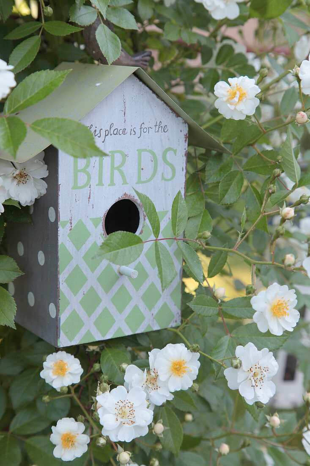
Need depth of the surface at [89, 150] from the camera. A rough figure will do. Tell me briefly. Measured from the camera, the surface at [89, 150] is 37 centimetres away.
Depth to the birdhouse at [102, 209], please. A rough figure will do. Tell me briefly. The camera sees the birdhouse at [102, 209] at a depth of 47 centimetres.
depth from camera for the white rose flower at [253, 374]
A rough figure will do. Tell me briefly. The estimated depth of the white rose flower at [253, 374] from the camera is 44 centimetres.
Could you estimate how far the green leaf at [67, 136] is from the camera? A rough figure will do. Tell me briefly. Looking through the camera, the green leaf at [67, 136] is about 38 centimetres away.
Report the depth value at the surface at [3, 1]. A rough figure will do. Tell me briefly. The camera is separated from the surface at [3, 1] by 48 centimetres.
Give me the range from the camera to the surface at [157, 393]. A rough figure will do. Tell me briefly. The surface at [157, 393] appears at a camera distance of 46 centimetres.
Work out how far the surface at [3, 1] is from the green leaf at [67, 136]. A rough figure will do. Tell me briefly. The estimated distance from the green leaf at [67, 136] to the surface at [3, 1] is 17 centimetres.
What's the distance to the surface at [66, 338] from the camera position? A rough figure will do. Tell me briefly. The surface at [66, 338] sits 47 centimetres from the camera.
